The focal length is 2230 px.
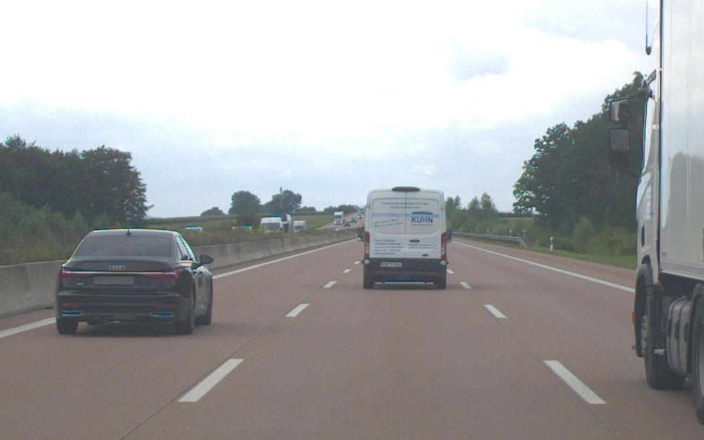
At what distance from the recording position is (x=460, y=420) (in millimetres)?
17409

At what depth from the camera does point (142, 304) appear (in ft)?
90.4

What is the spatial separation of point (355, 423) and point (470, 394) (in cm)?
303

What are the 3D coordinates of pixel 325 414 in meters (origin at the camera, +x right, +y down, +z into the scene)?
(-0.21, 1.54, 17.75)

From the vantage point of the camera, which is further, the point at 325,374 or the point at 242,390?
the point at 325,374

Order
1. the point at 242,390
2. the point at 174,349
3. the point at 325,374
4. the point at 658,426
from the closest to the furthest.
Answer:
the point at 658,426, the point at 242,390, the point at 325,374, the point at 174,349

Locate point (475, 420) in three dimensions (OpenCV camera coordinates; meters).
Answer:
(0.97, 1.55, 17.39)

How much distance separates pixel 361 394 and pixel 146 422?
125 inches

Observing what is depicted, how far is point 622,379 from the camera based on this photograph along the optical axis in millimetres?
21944

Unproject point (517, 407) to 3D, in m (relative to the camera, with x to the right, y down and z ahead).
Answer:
(1.38, 1.56, 18.60)

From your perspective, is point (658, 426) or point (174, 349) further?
point (174, 349)

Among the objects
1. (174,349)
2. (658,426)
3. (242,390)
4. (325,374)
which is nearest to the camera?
(658,426)

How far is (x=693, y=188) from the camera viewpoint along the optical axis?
18566 mm

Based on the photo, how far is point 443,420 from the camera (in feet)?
57.1

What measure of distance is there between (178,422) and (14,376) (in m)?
5.47

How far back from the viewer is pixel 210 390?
20.2 m

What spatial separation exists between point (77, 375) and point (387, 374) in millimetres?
3084

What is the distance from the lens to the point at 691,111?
18978mm

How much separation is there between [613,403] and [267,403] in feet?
9.74

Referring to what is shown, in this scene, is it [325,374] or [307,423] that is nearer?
[307,423]

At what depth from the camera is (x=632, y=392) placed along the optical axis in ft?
66.6

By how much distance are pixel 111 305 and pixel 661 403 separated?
34.0ft

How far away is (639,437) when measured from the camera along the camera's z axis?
632 inches
